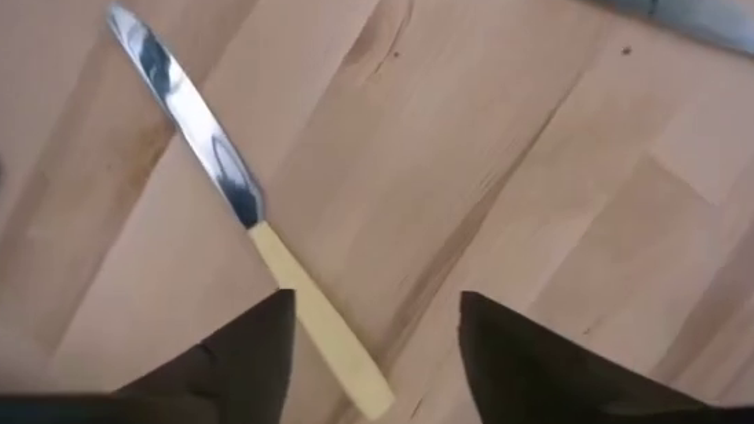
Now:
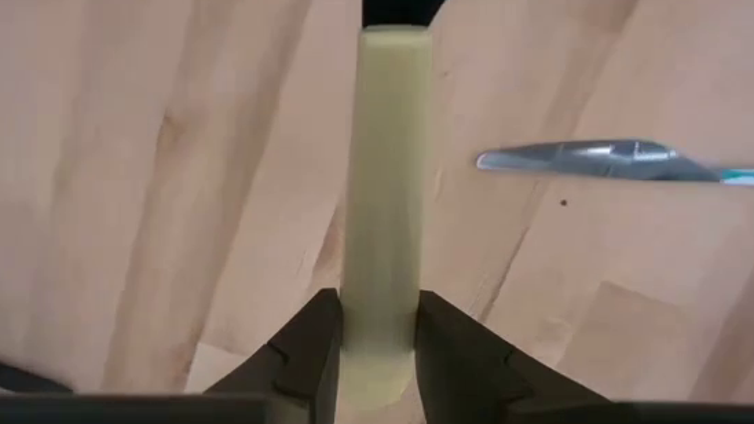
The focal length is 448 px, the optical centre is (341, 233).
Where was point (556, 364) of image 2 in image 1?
[577, 241]
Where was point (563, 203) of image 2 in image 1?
[626, 51]
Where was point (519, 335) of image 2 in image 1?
[547, 198]
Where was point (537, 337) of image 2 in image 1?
[564, 206]
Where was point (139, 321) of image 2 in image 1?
[111, 87]
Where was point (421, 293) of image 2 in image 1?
on the gripper
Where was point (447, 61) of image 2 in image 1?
out of view
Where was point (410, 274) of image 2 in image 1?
moved
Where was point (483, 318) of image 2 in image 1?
[514, 170]
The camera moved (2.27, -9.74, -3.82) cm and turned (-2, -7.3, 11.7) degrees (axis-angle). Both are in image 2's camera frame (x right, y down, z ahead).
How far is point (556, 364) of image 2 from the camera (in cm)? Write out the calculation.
Match in image 1: (577, 241)
Lens distortion: small
With the camera's turn undone = (577, 241) rotated by (2, 7.3, -11.7) degrees = (650, 167)
Parallax in y = 167 − 364 = -197 px
Pixels from centre = 167 − 233 = -66 px
Depth = (focal length × move down − pixels from centre × move ahead) / parallax = (448 × (-9.74) − (-66) × (-3.82)) / (-197) = (-4363.52 − 252.12) / (-197) = -4615.64 / (-197) = 23.4 cm
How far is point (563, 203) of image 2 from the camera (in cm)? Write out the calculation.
Match in image 1: (626, 51)
Lens distortion: small
With the camera's turn undone = (626, 51) rotated by (2, 7.3, -11.7) degrees = (668, -52)
Parallax in y = -52 − 203 = -255 px
Pixels from centre = -52 − 233 = -285 px
Depth = (focal length × move down − pixels from centre × move ahead) / parallax = (448 × (-9.74) − (-285) × (-3.82)) / (-255) = (-4363.52 − 1088.7) / (-255) = -5452.22 / (-255) = 21.4 cm
